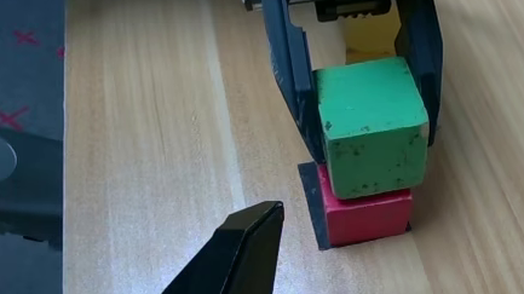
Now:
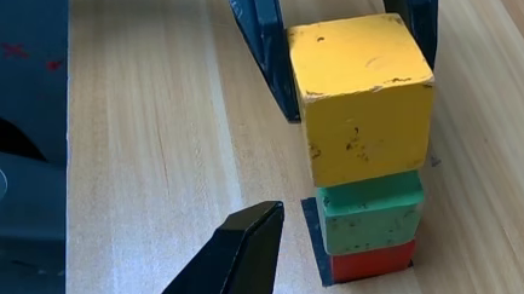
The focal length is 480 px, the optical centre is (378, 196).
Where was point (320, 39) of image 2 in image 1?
moved
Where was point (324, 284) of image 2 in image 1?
[321, 248]
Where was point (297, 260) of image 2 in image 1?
[293, 224]
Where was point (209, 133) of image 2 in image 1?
[206, 100]
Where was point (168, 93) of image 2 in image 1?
[165, 61]
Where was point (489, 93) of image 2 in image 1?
[491, 58]
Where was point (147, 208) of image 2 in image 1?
[143, 174]
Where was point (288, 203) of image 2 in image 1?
[284, 169]
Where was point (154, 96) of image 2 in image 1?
[151, 64]
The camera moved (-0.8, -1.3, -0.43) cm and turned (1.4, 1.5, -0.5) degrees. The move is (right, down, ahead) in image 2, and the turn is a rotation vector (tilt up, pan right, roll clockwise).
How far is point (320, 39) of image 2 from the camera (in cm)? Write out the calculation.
Match in image 1: it moved, so can't triangulate
Depth ~ 16.4 cm
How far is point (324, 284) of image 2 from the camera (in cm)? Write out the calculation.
Match in image 1: (321, 248)
Lens distortion: small
Without the rotation = (321, 248) rotated by (-1.4, -1.5, 0.5) degrees = (308, 260)
Disparity in y = 260 - 284 = -24 px
Pixels from centre = 260 - 196 = 64 px
Depth = (focal length * move down - pixels from centre * move ahead) / disparity = (480 * (-1.3) - 64 * (-0.43)) / (-24) = (-624 - (-27.52)) / (-24) = -596.48 / (-24) = 24.9 cm
